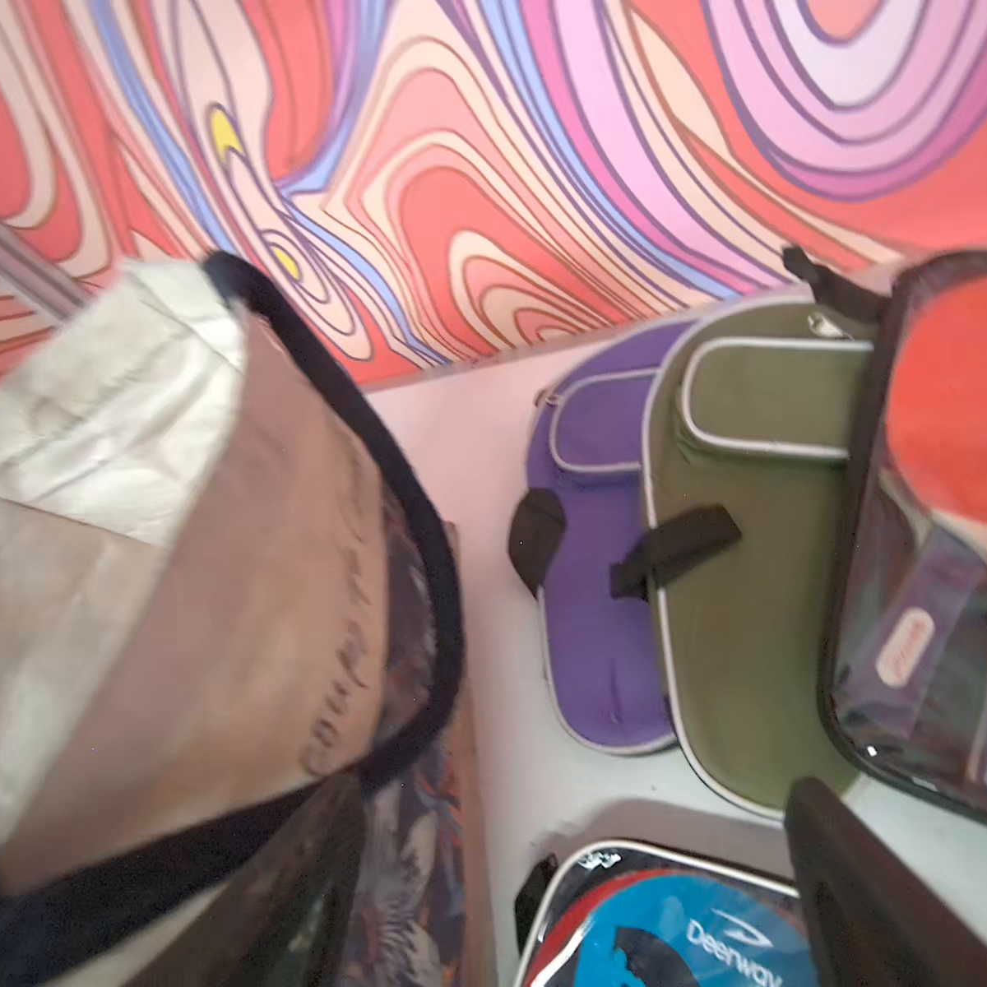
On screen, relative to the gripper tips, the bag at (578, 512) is higher.
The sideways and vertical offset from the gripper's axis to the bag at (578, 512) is 0.2 cm to the right and 8.8 cm down.
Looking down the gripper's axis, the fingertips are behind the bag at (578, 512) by 26.3 cm.
